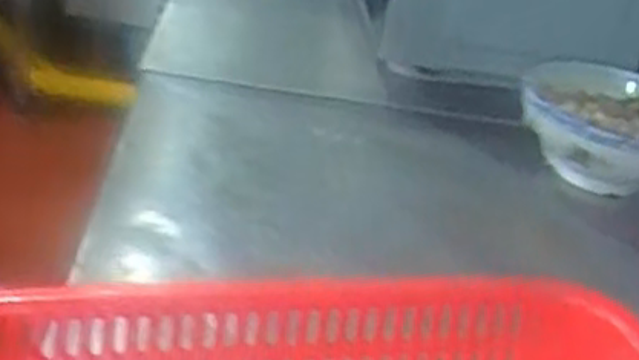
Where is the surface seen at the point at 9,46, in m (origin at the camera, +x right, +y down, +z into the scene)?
(-0.823, -0.356, 2.706)

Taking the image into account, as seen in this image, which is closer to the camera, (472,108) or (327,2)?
(472,108)

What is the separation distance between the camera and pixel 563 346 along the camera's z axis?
0.59 meters

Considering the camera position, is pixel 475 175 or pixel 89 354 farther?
pixel 475 175

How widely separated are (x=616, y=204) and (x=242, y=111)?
424mm

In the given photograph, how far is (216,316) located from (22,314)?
0.10 m

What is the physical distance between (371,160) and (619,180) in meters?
0.27

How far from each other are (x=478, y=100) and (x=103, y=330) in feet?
2.51

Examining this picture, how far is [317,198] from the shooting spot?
3.323 feet

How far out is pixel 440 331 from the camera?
1.952 ft

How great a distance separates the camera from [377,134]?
117.4 centimetres

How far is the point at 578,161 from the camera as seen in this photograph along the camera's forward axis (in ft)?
3.42

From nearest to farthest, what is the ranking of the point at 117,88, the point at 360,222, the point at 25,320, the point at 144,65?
the point at 25,320, the point at 360,222, the point at 144,65, the point at 117,88

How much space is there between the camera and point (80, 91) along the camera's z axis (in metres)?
2.74

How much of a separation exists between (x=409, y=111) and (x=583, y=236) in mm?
259

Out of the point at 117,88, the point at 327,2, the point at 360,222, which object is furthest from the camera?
the point at 117,88

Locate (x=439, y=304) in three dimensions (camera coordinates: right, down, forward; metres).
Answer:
(0.071, 0.074, 0.590)

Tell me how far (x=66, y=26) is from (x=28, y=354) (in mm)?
2309

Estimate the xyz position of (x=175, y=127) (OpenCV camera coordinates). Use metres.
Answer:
(-0.158, -0.057, 1.107)

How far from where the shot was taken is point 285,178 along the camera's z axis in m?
1.01

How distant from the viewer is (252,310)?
1.809 ft

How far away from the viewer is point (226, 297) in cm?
54.7

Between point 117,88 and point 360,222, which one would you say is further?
point 117,88
